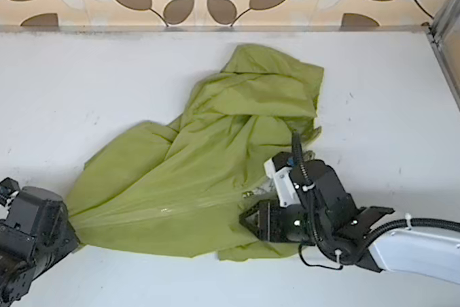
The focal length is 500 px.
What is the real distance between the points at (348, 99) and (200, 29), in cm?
39.6
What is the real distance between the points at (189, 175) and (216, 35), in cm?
44.8
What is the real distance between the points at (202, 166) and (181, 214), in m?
0.093
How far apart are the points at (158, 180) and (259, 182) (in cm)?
19.6
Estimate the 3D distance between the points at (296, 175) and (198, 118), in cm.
29.9
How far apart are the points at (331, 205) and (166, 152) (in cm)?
33.7
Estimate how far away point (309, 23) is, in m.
1.257
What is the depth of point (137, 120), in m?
1.052
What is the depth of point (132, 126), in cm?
103.8
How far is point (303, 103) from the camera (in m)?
1.026
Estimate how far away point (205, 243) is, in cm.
85.9
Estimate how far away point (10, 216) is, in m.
0.628
